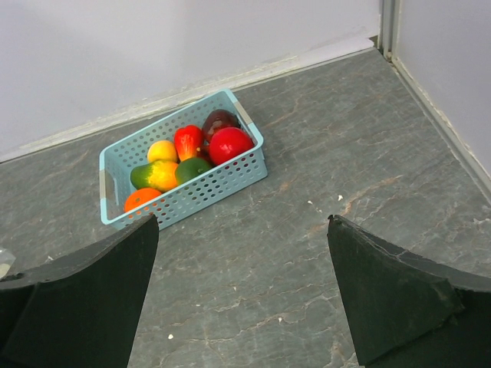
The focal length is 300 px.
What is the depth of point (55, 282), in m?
0.070
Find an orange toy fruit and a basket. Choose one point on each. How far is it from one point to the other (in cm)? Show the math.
Orange toy fruit: at (146, 195), depth: about 52.8 cm
Basket: at (225, 179), depth: about 50.6 cm
Offset in the image plane: about 14.5 cm
Depth offset = 52.8 - 50.6 = 2.2 cm
Total distance = sqrt(offset in the image plane^2 + depth offset^2) = sqrt(14.5^2 + 2.2^2) = 14.7 cm
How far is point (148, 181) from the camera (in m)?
0.556
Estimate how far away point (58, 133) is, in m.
0.869
